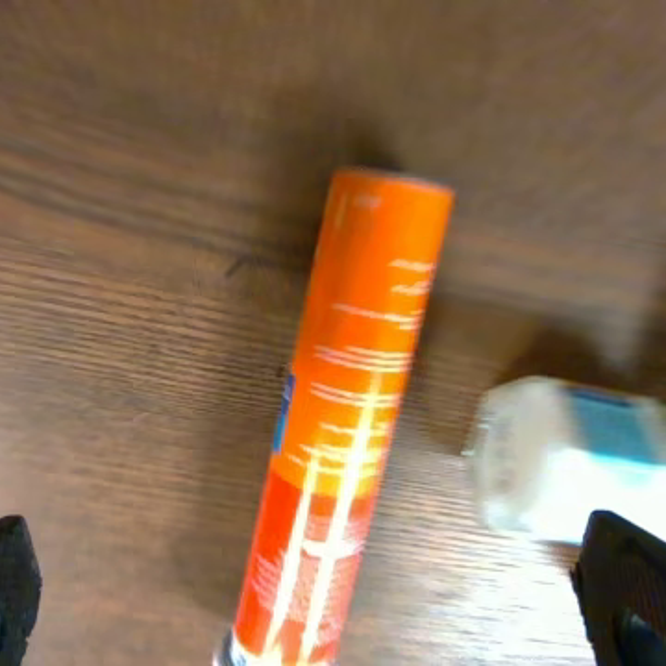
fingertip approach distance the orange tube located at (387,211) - 6.2 cm
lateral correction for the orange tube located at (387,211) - right
